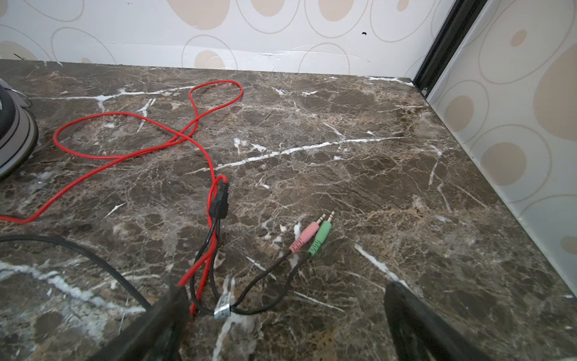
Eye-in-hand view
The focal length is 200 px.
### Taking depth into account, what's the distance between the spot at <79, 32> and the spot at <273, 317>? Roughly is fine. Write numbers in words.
five hundred nineteen millimetres

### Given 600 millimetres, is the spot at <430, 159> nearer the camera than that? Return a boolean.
true

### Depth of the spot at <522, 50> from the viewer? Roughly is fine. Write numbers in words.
two hundred sixty-six millimetres

